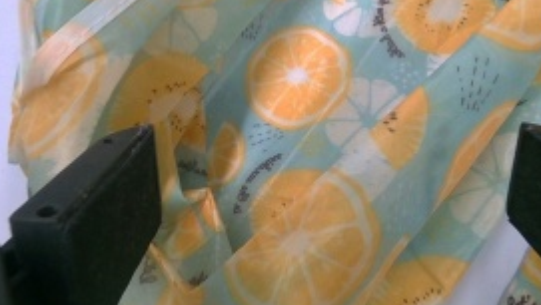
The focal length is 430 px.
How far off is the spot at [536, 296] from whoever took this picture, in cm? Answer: ~16.6 cm
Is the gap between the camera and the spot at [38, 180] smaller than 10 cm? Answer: no
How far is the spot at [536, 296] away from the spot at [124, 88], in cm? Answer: ~17.5 cm
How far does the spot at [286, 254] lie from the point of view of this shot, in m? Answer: ~0.130 m
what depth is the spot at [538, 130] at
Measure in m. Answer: ~0.088 m
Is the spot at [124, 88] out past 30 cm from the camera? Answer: no
